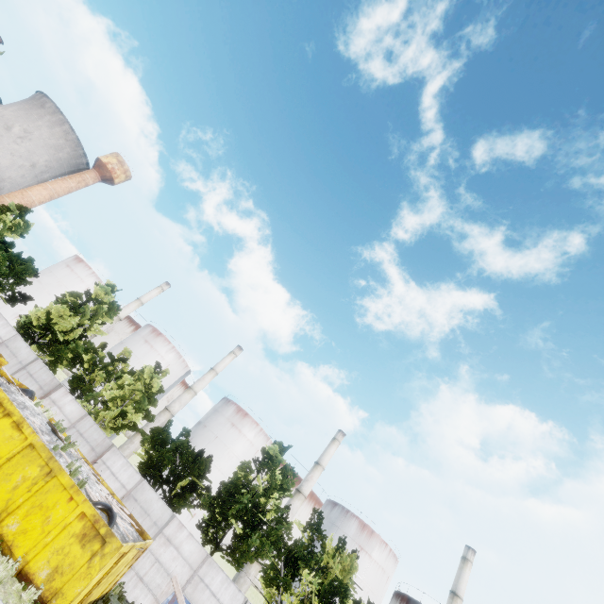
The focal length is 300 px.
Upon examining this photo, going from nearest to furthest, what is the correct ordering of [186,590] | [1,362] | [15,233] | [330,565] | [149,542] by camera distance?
[149,542]
[186,590]
[1,362]
[330,565]
[15,233]

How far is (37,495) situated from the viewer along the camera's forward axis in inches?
453

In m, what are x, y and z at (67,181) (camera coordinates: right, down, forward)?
(-57.81, -29.66, 74.44)

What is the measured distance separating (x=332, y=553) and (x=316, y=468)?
2747 cm

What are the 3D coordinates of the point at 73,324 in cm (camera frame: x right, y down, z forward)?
(-1863, 180, 2458)

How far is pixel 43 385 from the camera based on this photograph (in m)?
20.3

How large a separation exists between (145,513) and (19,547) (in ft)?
25.3

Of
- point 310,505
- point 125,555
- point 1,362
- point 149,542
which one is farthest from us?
point 310,505

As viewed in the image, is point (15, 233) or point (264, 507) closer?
point (264, 507)

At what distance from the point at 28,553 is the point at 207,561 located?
9286mm

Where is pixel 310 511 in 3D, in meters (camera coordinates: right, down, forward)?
(2.33, 54.38, 78.56)

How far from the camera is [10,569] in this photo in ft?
31.7

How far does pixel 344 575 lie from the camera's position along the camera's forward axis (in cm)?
1952

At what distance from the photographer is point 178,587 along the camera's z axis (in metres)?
13.1

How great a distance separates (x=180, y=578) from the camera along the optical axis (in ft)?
52.6

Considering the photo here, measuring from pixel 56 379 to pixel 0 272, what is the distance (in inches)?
654

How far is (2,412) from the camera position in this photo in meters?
12.9

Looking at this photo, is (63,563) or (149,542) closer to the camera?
(63,563)

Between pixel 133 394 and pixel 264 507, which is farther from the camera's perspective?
pixel 133 394

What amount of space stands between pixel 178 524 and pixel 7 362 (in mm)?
14355

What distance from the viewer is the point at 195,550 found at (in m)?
16.8

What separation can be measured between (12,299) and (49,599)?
3180cm

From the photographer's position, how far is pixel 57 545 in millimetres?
10789
